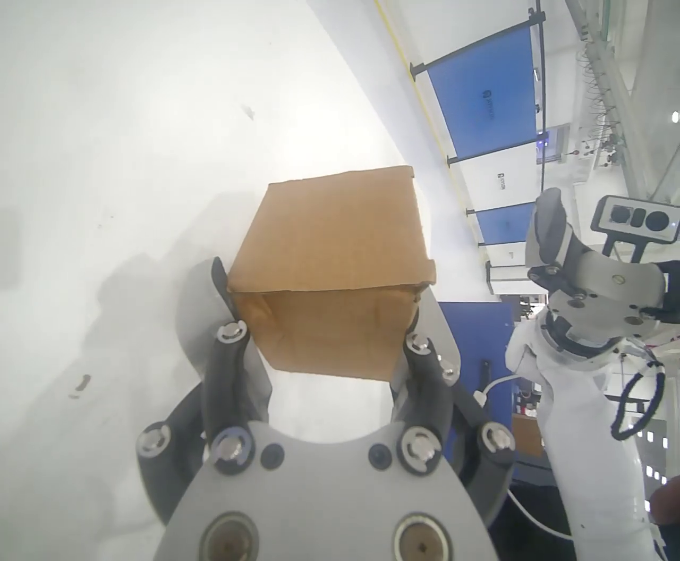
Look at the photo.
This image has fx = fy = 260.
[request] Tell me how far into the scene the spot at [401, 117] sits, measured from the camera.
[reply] Approx. 2269 mm.
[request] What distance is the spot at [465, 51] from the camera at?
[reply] Approx. 2245 mm.
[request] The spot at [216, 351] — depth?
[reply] Approx. 86 mm.
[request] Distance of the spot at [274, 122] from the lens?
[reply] Approx. 217 mm.
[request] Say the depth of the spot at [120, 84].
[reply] Approx. 128 mm.
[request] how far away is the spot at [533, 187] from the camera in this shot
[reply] Approx. 3595 mm.
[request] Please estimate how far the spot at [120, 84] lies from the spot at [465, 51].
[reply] Approx. 3265 mm.
